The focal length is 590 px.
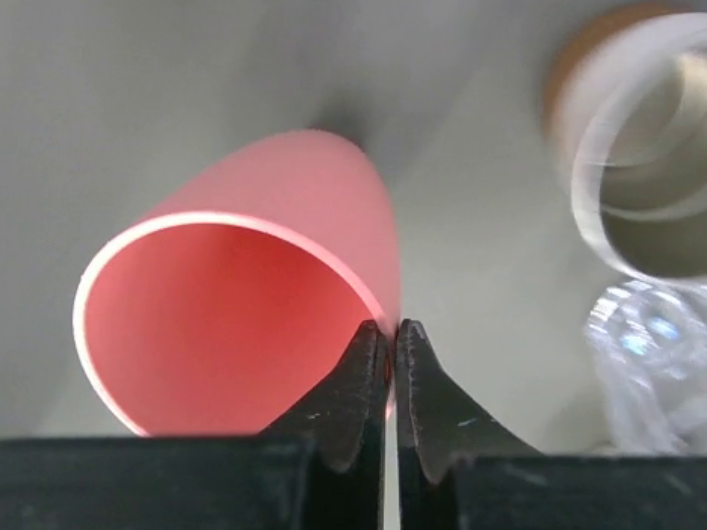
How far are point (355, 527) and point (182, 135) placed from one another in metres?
0.226

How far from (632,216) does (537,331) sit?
9.7 centimetres

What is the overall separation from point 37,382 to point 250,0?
0.778 ft

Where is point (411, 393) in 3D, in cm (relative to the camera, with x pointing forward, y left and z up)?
(9.5, -0.9, -2.1)

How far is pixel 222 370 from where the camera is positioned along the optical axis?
17.9 cm

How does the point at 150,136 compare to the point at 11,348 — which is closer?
the point at 150,136

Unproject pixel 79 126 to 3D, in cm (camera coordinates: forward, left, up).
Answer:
(25.3, 11.5, 5.8)

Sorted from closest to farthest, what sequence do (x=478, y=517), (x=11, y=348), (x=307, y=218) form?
1. (x=478, y=517)
2. (x=307, y=218)
3. (x=11, y=348)

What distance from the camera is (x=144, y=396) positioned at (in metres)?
0.154

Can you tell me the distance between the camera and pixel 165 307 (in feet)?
0.565

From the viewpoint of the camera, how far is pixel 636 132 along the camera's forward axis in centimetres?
23.0

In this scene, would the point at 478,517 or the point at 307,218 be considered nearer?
the point at 478,517

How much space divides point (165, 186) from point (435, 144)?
0.120 metres

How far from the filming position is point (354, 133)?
24.5 cm

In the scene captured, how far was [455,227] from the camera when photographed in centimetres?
26.4

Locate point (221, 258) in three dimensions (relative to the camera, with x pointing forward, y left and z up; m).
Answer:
(0.205, 0.045, 0.002)

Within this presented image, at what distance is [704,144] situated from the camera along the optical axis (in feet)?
0.682

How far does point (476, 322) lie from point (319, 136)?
0.126 metres

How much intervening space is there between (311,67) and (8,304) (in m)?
0.197

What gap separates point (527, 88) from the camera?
230 mm

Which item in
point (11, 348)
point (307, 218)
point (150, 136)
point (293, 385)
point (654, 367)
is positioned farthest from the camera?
point (11, 348)

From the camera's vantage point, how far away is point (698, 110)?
21.1cm

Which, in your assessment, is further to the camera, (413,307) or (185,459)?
(413,307)
